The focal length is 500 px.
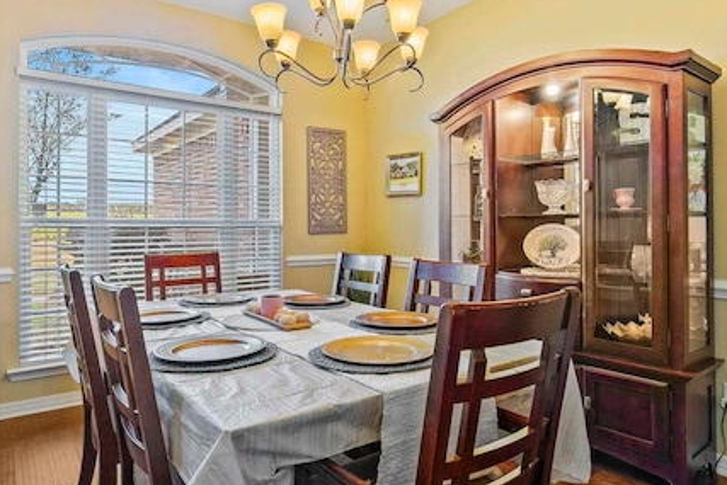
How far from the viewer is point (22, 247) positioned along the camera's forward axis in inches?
115

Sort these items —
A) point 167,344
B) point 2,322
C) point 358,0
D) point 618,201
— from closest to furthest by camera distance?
1. point 167,344
2. point 358,0
3. point 618,201
4. point 2,322

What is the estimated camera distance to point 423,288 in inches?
96.8

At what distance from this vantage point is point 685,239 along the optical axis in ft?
7.03

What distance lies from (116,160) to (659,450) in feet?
11.1

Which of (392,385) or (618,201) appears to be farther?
(618,201)

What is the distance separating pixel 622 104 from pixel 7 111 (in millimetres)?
3309

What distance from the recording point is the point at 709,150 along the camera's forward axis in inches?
92.5

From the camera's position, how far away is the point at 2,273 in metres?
2.84

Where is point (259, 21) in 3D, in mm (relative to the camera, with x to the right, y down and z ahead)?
(-460, -977, 2164)

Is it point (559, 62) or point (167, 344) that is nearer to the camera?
point (167, 344)

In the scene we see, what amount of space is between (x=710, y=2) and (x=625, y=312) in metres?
1.50

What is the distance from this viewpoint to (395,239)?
13.5 ft

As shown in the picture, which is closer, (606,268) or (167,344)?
(167,344)

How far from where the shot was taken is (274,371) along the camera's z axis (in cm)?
138

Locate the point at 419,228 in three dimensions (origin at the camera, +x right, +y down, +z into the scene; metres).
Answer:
(0.43, -0.11, 3.91)

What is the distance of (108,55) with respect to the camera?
317 centimetres

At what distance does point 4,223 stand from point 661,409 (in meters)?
3.52

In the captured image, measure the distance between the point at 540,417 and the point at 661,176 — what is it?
151 centimetres

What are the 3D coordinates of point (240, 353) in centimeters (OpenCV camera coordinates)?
(-36, 33, 147)

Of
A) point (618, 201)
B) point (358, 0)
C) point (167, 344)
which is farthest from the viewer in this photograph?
point (618, 201)

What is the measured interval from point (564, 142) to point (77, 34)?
9.73 feet

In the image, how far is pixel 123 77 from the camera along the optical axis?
322 centimetres
